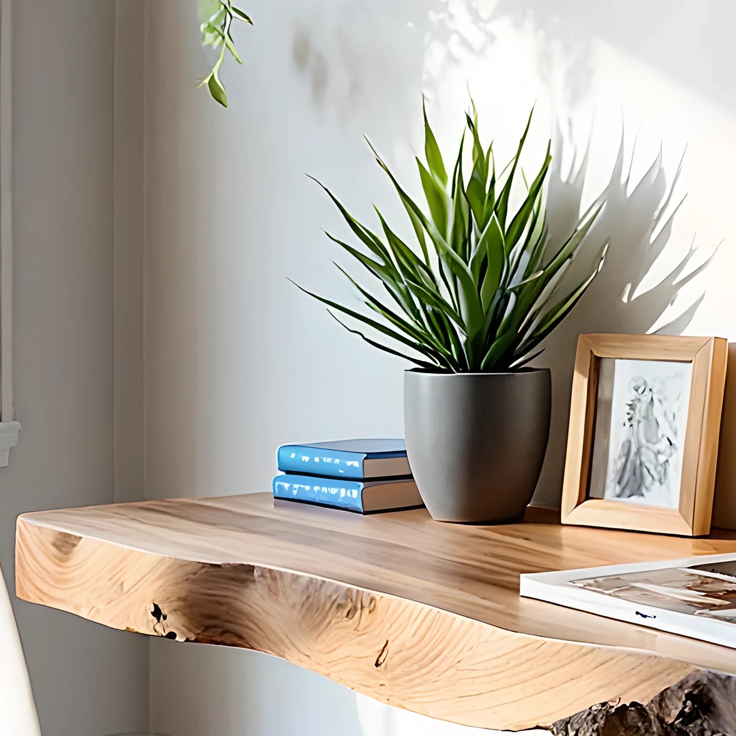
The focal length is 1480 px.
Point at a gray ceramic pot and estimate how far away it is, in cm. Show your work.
Position in the image: (476, 441)
Edge pixels: (470, 522), (482, 373)
Size in pixels = √((482 - 470)² + (522 - 373)²) = 149 px
Physical size ≈ 15.6 cm
Distance = focal length × physical size / size in pixels = 1480 × 15.6 / 149 = 155.0 cm
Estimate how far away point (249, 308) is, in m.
2.148
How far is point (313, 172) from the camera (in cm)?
202.1
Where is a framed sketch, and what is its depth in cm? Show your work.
Position in the image: (644, 432)
Edge pixels: (629, 527), (658, 335)
Size in pixels = √((658 - 629)² + (527 - 335)²) = 194 px
Physical size ≈ 20.0 cm
Distance = focal length × physical size / size in pixels = 1480 × 20.0 / 194 = 152.6 cm
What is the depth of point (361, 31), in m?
1.939
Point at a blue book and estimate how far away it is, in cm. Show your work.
Position in the image: (349, 492)
Edge pixels: (273, 486), (420, 498)
Size in pixels = √((420 - 273)² + (498 - 486)²) = 147 px
Physical size ≈ 16.6 cm
Distance = focal length × physical size / size in pixels = 1480 × 16.6 / 147 = 167.1 cm
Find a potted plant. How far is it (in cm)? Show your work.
Position in the image: (470, 324)
Edge pixels: (473, 106), (479, 521)
Size in pixels = √((479 - 473)² + (521 - 106)²) = 415 px
Physical size ≈ 44.2 cm
Distance = focal length × physical size / size in pixels = 1480 × 44.2 / 415 = 157.6 cm
